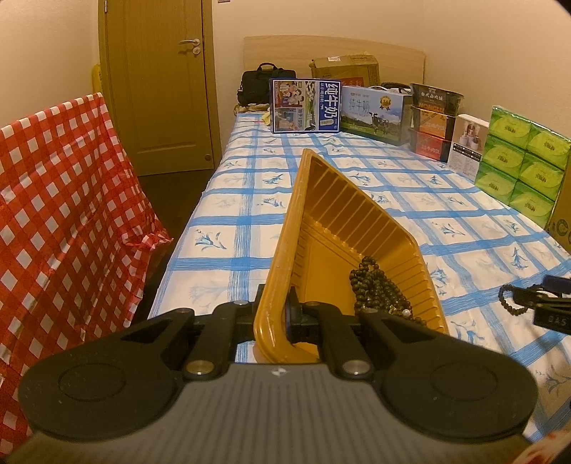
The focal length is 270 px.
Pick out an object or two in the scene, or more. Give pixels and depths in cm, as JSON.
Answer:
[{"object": "door", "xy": [161, 86], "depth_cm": 165.3}, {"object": "yellow plastic tray", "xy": [343, 228], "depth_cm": 35.0}, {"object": "pearl", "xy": [378, 289], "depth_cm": 29.5}, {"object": "red checked cloth", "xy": [61, 214], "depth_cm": 42.6}]

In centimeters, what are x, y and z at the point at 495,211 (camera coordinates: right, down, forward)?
(54.4, -3.6, 50.2)

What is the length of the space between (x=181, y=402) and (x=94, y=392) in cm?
2.1

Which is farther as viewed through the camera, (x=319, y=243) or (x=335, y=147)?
(x=335, y=147)

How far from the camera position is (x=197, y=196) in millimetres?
1691

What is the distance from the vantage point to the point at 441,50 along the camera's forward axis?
4.361 ft

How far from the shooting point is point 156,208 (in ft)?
5.161

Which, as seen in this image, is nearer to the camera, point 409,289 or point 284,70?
point 409,289

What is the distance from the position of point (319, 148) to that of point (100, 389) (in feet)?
2.833

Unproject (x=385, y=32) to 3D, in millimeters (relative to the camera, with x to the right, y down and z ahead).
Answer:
(788, -1416, 1454)

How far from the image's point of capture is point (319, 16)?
141.8 cm

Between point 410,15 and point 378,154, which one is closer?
point 378,154

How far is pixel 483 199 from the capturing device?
1.816 feet

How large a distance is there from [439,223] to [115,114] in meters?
2.236

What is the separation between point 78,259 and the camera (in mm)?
467

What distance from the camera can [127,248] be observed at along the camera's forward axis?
2.315ft

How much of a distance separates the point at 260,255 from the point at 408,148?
0.804m

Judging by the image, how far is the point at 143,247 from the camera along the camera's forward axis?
70.7 centimetres
